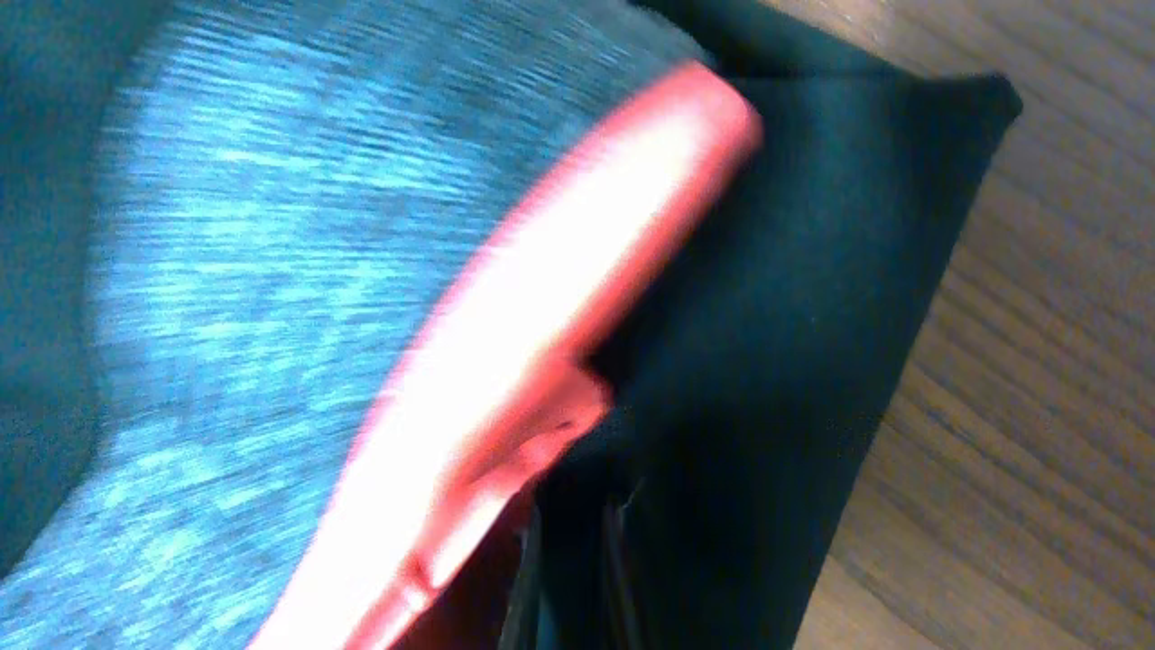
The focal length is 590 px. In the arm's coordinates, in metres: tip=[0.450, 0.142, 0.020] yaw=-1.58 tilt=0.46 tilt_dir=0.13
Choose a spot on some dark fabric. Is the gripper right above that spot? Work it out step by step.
Dark fabric: at (751, 362)
Going straight down, the gripper lands at: (578, 501)
Gap right in the picture ~ 0.035 m
Gap up in the picture ~ 0.028 m
Picture right, in the arm's axes = (cos(yaw), sin(yaw)) = (cos(-1.58), sin(-1.58)) = (-0.009, -1.000)
Picture up, in the arm's axes = (-sin(yaw), cos(yaw)) = (1.000, -0.009)
Move = gap right * picture right + gap up * picture up = 0.035 * (-0.009, -1.000) + 0.028 * (1.000, -0.009) = (0.028, -0.035) m
New position = tip + move = (0.450, 0.142) + (0.028, -0.035) = (0.478, 0.107) m
Distance to move = sqrt(0.028**2 + (-0.035)**2) = 0.045 m
Lined up (within 0.02 m)? 0.045 >= 0.02, so no
